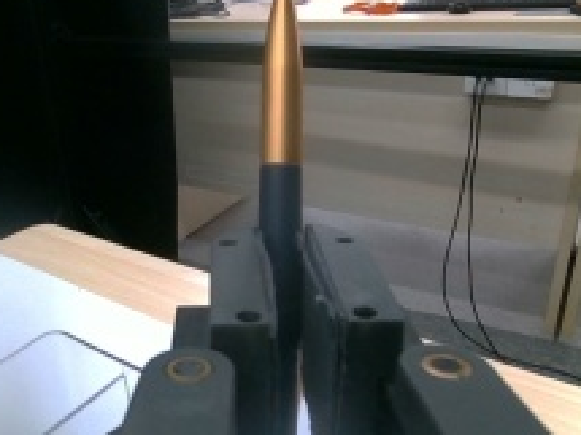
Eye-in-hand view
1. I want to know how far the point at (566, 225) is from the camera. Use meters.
about 1.353 meters
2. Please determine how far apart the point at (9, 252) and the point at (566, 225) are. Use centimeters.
about 118.3 centimeters
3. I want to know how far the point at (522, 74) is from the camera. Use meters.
about 0.922 meters
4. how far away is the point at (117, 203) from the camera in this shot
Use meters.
about 1.393 meters
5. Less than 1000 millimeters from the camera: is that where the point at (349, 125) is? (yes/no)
no
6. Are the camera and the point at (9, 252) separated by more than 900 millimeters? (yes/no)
no
